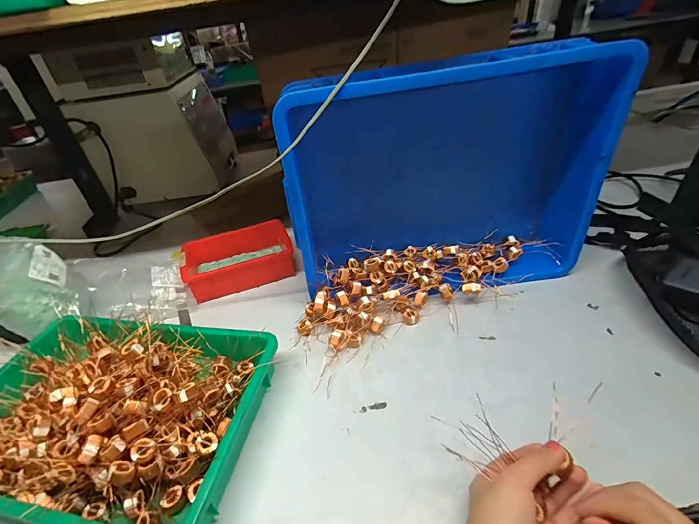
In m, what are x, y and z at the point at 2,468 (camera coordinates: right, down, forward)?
(-0.387, 0.230, 0.355)

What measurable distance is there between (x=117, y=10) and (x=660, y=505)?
65.3 cm

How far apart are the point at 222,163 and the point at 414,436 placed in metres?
0.885

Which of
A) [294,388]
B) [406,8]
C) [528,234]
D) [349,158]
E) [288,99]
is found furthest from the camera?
[406,8]

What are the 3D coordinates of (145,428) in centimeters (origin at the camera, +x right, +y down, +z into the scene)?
(-21.8, 17.8, 35.2)

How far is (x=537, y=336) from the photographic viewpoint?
500 millimetres

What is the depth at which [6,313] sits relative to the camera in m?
0.485

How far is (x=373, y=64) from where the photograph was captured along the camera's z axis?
886 millimetres

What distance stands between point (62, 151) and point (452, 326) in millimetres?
955

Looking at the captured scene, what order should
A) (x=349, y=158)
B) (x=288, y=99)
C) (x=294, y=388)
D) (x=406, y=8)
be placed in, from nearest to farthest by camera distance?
(x=288, y=99) < (x=294, y=388) < (x=349, y=158) < (x=406, y=8)

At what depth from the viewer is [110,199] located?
888mm

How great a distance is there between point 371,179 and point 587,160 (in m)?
0.298

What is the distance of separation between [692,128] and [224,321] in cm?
126.4

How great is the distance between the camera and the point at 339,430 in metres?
0.404

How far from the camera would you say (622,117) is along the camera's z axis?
0.449 meters

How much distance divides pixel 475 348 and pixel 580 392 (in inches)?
4.79

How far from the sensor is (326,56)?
850mm

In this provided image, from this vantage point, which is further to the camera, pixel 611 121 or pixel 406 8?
pixel 406 8

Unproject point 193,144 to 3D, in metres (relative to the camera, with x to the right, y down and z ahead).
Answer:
(-0.396, -0.296, 0.858)

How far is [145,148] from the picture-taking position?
0.849 metres

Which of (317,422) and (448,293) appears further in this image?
(448,293)

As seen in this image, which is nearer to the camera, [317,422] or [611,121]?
[317,422]

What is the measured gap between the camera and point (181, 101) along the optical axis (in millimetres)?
827
